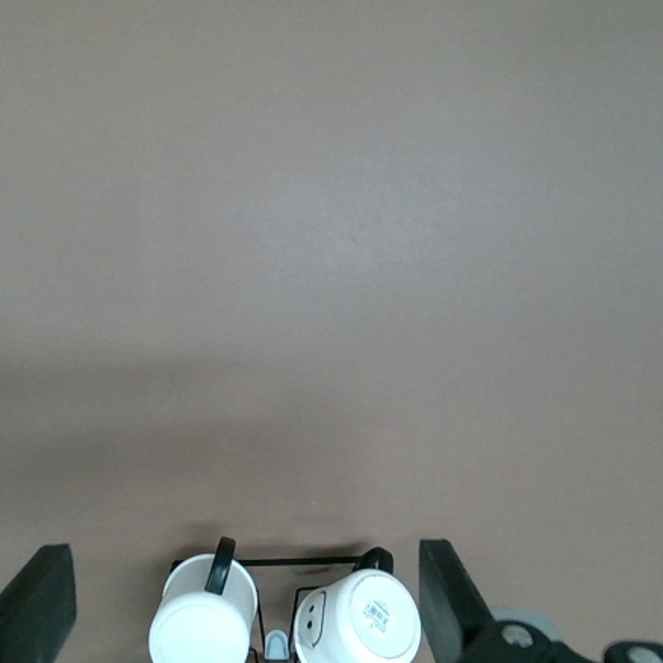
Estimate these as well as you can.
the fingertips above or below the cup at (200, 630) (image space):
above
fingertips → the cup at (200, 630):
39 centimetres
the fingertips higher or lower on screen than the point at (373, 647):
higher
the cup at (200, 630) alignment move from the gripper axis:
left 6 centimetres, down 23 centimetres
